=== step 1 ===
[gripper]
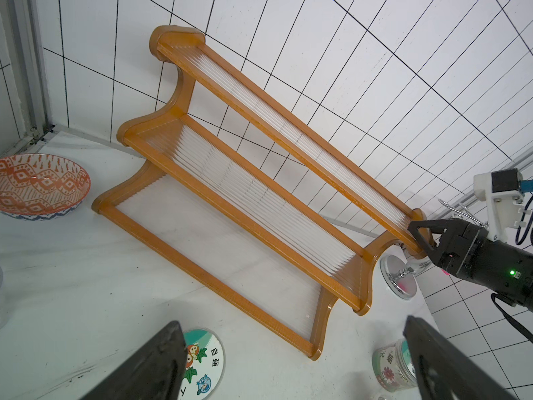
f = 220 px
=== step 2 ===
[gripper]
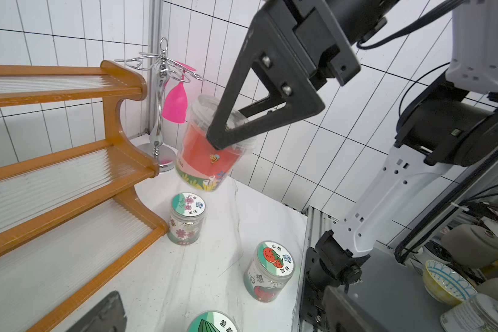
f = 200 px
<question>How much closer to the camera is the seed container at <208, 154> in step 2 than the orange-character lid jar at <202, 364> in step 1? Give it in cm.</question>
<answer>10.1 centimeters</answer>
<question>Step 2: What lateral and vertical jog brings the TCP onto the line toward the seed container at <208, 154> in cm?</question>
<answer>left by 1.0 centimeters / up by 2.6 centimeters</answer>
